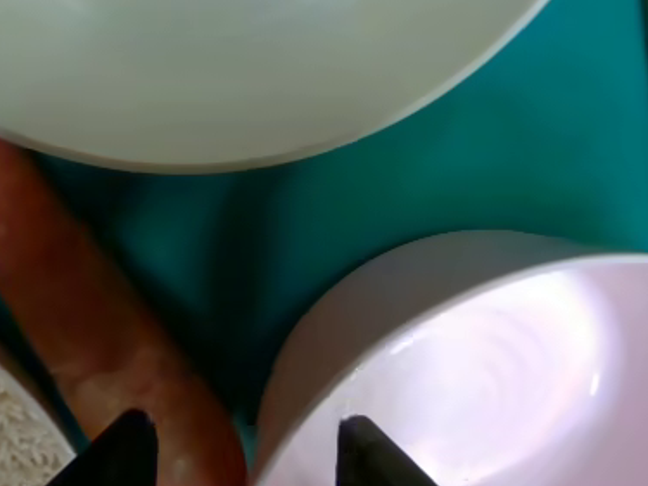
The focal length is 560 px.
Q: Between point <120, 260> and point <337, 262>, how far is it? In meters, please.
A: 0.051m
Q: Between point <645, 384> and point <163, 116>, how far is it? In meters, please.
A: 0.127m
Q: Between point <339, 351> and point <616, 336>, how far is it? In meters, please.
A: 0.079m
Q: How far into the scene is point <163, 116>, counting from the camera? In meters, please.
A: 0.083m
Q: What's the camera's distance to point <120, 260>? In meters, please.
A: 0.124m
